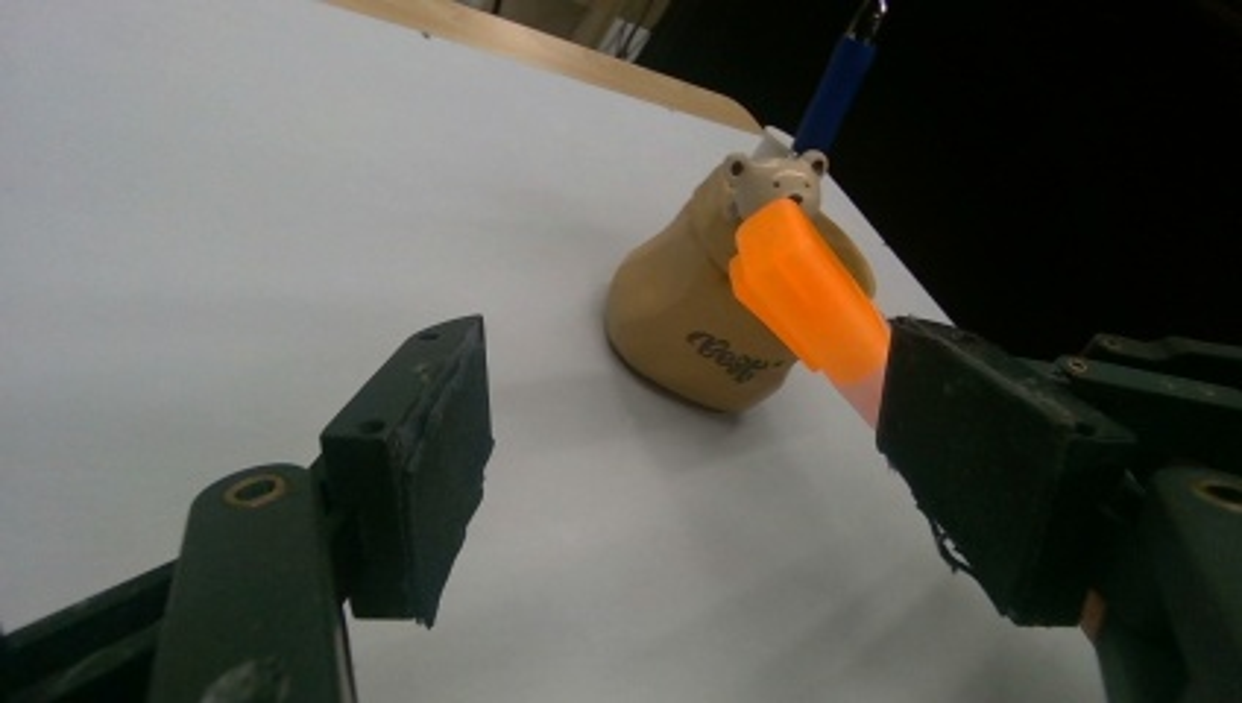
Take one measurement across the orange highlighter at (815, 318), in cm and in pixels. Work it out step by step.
Real size ≈ 2.0 cm
Opposite edges: (787, 341), (858, 284)
Size in the image = √((858 - 787)² + (341 - 284)²) = 91 px
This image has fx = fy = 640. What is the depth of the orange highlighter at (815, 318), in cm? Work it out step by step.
Depth = focal length · real size / size in the image = 640 · 2.0 / 91 = 14.1 cm
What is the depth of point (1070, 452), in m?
0.067
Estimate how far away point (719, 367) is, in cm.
24.7
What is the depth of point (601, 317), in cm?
27.4
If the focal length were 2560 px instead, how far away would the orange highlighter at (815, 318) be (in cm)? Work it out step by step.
Depth = focal length · real size / size in the image = 2560 · 2.0 / 91 = 56.3 cm
